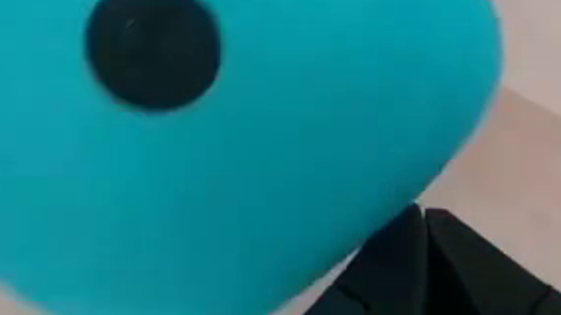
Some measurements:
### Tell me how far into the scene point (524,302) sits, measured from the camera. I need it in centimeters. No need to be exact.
7

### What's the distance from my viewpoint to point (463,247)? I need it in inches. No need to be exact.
3

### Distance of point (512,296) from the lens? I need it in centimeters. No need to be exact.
7

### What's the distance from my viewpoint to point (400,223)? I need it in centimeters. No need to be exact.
10

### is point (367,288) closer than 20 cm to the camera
Yes.

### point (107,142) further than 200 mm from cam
No.

